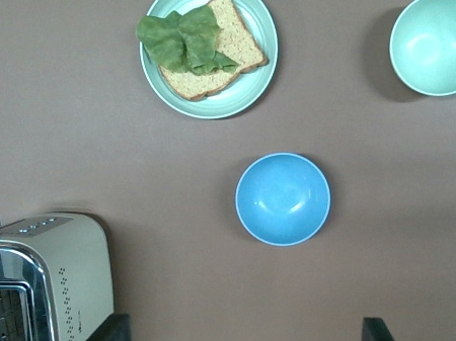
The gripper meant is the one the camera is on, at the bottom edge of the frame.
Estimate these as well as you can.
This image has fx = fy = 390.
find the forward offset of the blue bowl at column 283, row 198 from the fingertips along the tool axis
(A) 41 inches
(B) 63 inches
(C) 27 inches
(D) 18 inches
D
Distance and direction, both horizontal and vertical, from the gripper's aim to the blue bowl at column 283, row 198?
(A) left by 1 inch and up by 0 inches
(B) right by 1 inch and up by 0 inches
B
